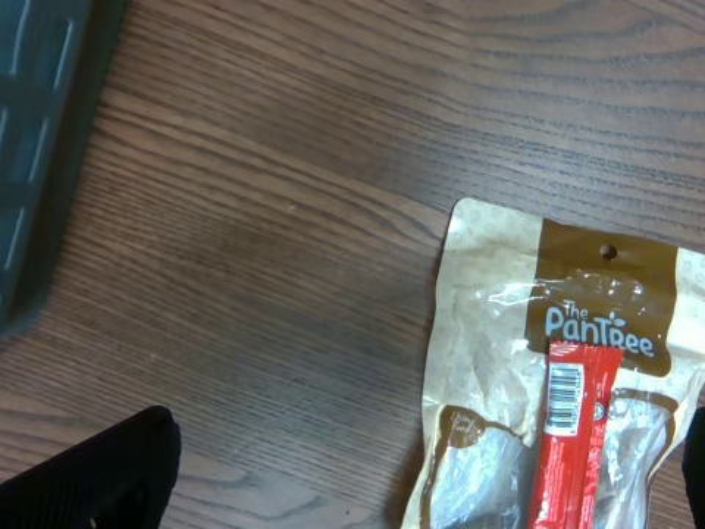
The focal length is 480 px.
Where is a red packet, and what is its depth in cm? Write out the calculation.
Pixel: (580, 365)
Endpoints: (544, 434), (602, 441)
Span in pixels = √((602 - 544)² + (441 - 434)²) = 58 px
Physical span ≈ 2.7 cm
Depth = focal length · physical span / span in pixels = 480 · 2.7 / 58 = 22.3 cm
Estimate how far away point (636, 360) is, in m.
0.218
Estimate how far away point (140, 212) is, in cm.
22.9
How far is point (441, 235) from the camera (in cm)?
23.4
